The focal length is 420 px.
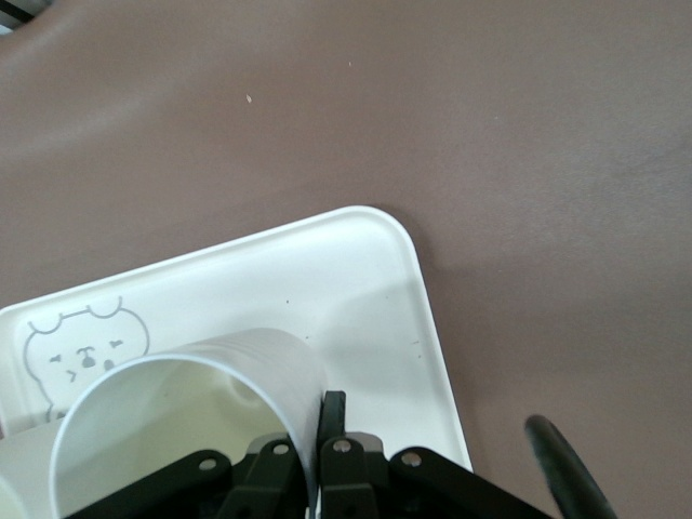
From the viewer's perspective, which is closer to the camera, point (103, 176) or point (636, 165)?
point (636, 165)

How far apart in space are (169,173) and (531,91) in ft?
0.730

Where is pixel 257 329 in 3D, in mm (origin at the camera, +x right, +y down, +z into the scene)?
(-55, 41, 253)

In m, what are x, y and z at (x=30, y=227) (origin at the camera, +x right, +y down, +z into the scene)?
(-0.225, -0.024, 0.293)

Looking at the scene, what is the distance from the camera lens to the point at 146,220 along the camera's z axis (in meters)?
0.275

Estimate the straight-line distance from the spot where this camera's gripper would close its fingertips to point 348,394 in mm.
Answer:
92

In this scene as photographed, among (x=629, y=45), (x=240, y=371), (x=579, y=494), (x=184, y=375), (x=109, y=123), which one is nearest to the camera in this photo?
(x=579, y=494)

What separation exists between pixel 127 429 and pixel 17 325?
0.222 m

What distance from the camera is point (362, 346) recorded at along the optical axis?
9.80 inches

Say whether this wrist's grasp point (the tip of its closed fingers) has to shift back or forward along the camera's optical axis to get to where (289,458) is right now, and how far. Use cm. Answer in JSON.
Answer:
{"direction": "back", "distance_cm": 5.1}

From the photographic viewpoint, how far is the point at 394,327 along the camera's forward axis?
244 millimetres

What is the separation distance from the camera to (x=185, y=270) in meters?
0.269

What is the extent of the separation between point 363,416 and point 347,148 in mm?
160

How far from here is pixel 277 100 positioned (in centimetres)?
25.3

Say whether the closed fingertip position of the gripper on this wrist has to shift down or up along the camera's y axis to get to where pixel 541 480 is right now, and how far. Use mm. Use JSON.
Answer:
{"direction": "down", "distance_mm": 65}

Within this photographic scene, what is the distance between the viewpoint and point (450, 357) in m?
0.242

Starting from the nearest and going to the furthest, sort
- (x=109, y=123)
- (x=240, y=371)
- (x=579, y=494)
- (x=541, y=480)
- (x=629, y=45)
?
(x=579, y=494), (x=240, y=371), (x=629, y=45), (x=541, y=480), (x=109, y=123)

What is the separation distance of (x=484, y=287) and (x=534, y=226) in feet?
0.140

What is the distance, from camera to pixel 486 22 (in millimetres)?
227

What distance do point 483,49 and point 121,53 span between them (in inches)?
8.97

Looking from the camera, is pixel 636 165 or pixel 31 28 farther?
pixel 31 28

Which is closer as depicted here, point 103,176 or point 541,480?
point 541,480

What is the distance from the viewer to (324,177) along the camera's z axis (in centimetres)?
25.0

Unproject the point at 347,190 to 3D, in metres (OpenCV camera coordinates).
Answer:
(-0.001, -0.042, 0.248)

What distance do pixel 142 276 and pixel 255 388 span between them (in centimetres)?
19.4

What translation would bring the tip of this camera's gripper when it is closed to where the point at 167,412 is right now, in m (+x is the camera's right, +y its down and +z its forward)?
(-0.061, 0.000, 0.001)

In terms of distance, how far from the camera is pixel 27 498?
220 mm
